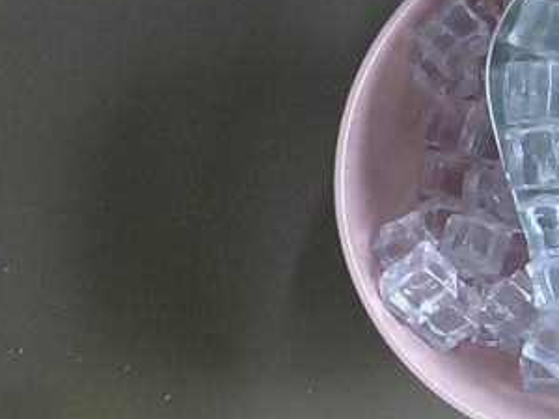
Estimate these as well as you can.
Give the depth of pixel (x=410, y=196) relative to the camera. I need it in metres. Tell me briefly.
Approximately 0.38m.
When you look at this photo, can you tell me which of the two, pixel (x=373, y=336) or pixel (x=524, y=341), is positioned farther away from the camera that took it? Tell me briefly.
Pixel (x=373, y=336), by depth.
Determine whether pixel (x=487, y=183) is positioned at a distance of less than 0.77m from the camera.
Yes.
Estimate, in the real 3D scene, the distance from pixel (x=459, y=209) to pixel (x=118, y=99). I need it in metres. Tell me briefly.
Somewhere around 0.17m.
